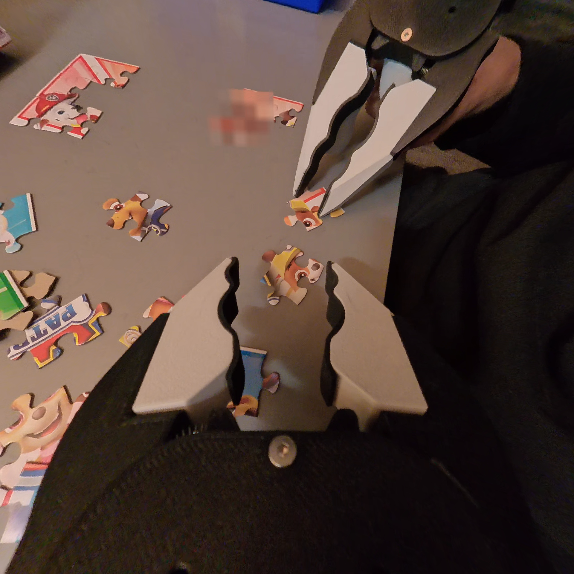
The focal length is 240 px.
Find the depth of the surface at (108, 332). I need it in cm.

15.6 cm

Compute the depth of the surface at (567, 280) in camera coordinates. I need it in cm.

13.3 cm

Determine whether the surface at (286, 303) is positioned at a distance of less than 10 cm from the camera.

nope

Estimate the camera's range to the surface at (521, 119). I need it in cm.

19.6 cm

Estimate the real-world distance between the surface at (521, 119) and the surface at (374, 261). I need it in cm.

16.7 cm

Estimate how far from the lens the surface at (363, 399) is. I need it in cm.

6.4 cm

